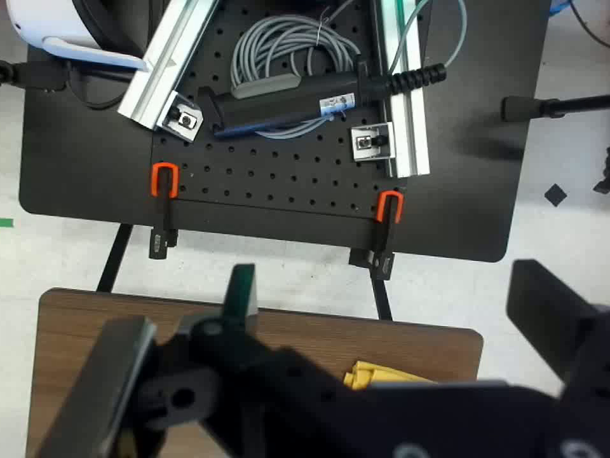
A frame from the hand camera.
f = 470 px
Which of these is closer to the viewer: the black table seen at (464, 210) or the spot at pixel (265, 372)? spot at pixel (265, 372)
Judging from the image, how far is the black table seen at (464, 210) from the spot at pixel (473, 292) in millimetres? Digits only. 981
Please report the distance between the lens and the spot at pixel (174, 353). Give it in millimetres. Digits only. 114
